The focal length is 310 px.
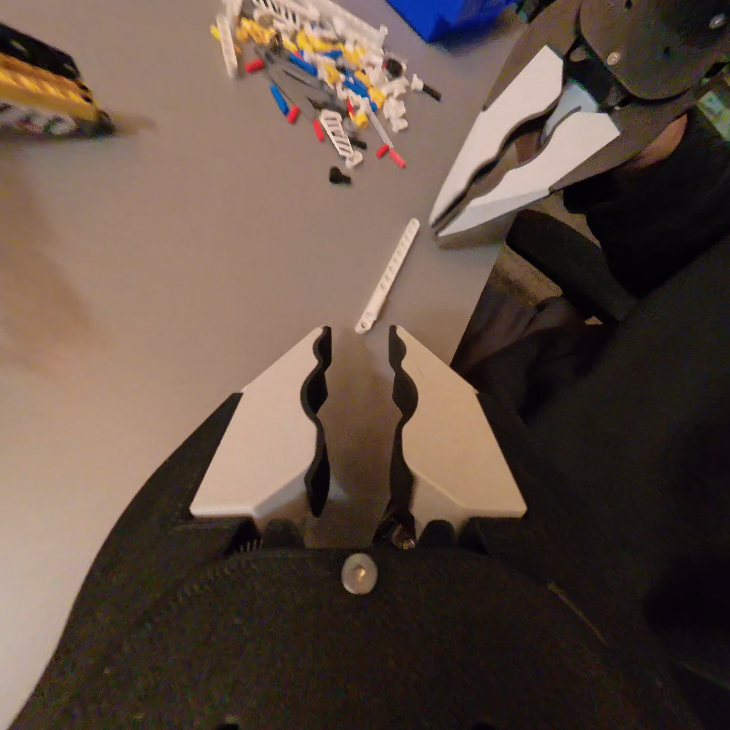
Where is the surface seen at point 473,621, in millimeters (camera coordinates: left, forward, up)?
(-16, 45, -38)

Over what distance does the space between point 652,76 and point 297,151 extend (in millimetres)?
200

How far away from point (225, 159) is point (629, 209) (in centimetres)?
30.9

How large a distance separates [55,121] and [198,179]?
0.062 meters

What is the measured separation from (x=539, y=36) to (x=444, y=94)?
6.57 inches

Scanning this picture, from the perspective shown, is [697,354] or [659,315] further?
[659,315]

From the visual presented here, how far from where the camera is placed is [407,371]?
10.5cm

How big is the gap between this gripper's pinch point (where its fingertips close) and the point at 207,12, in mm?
277

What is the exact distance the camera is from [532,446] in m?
0.078

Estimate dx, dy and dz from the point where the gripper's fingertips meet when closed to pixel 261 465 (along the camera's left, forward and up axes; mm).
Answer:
(25, -80, -38)

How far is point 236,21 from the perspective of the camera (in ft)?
0.744

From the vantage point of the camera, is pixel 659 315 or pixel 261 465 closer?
pixel 261 465

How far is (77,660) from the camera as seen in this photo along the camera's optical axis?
0.044m

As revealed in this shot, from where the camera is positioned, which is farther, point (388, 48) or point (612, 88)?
point (388, 48)

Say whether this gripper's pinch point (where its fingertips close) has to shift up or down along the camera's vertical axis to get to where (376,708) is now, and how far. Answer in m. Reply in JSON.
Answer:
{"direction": "down", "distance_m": 0.057}

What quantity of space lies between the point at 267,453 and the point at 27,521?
113mm

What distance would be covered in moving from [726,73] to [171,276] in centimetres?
477.6

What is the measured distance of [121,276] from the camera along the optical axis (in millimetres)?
150

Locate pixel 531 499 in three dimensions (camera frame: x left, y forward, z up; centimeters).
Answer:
(-3.6, 6.6, -2.9)

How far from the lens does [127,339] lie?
143mm

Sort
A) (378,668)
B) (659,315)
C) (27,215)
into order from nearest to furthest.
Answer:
(378,668) → (27,215) → (659,315)

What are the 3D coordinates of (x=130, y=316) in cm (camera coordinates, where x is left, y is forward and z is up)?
(11.2, 14.6, 2.3)

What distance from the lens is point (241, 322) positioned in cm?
16.4

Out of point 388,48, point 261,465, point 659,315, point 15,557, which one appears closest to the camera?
point 261,465

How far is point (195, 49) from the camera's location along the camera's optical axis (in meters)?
0.209

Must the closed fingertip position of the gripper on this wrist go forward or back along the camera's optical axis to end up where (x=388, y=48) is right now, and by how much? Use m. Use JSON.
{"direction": "forward", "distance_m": 0.140}

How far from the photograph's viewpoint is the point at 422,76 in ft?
0.979
